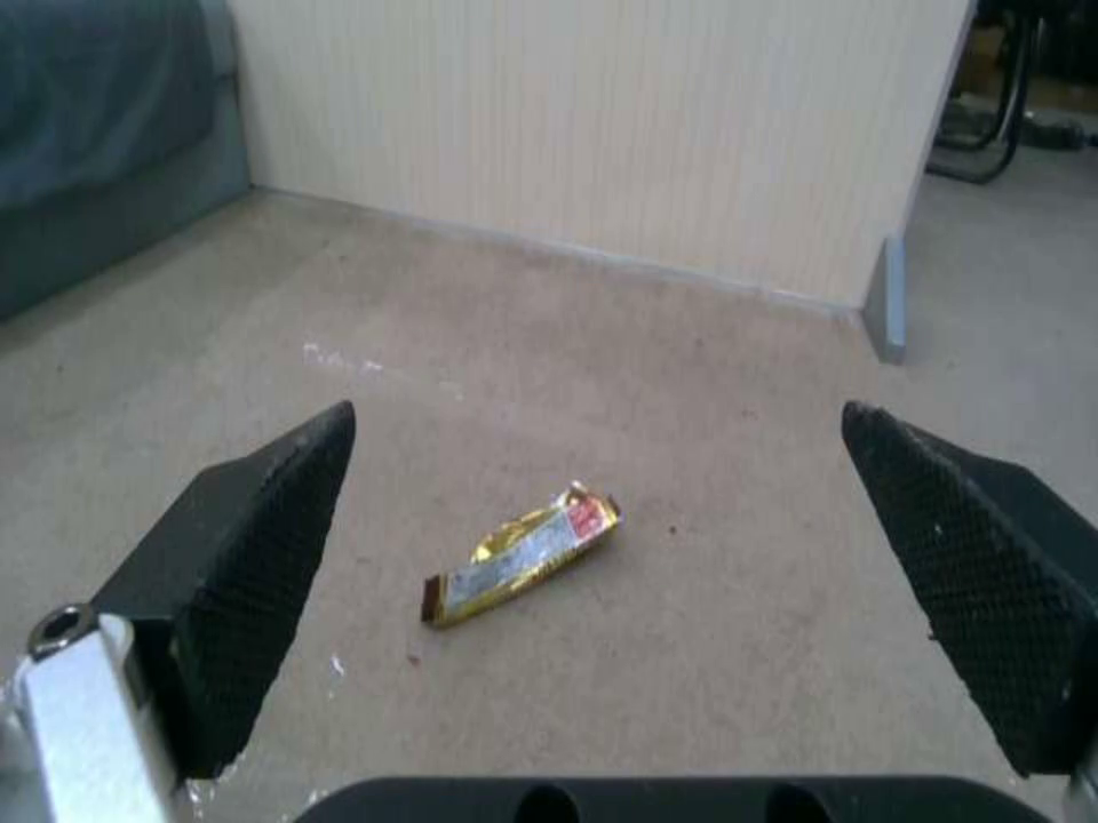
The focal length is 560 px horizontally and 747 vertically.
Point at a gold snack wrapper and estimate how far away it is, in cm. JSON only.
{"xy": [535, 544], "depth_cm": 49.5}
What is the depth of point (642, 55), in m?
0.901
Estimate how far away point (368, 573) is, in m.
0.499
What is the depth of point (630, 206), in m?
1.013
